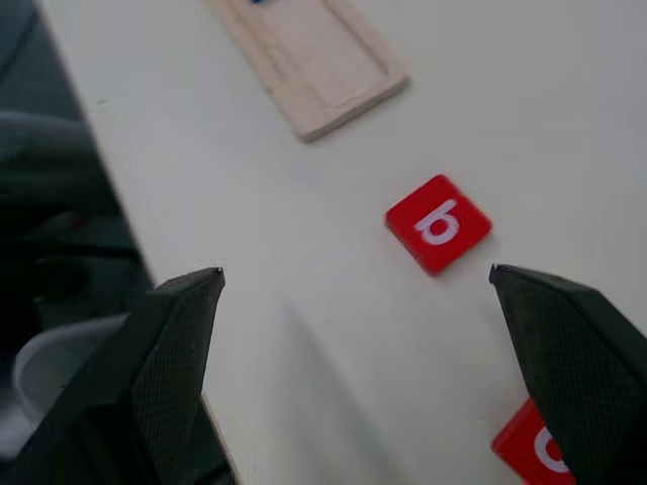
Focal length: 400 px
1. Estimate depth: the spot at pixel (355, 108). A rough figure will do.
about 18 cm
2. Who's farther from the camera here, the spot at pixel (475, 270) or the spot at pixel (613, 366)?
the spot at pixel (475, 270)
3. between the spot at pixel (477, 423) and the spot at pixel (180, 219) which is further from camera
the spot at pixel (180, 219)
